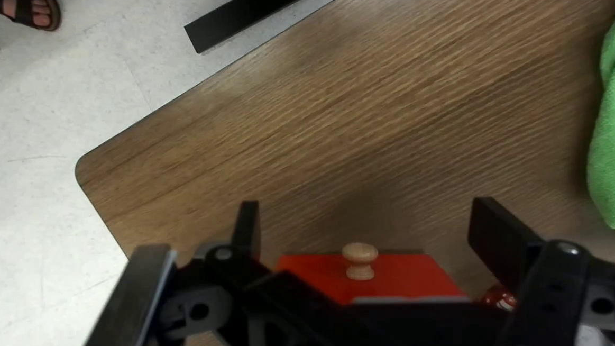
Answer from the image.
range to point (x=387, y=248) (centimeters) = 30
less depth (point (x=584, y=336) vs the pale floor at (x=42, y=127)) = point (x=584, y=336)
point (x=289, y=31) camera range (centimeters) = 27
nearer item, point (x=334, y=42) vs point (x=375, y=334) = point (x=375, y=334)
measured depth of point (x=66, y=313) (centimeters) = 108
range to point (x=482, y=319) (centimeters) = 9
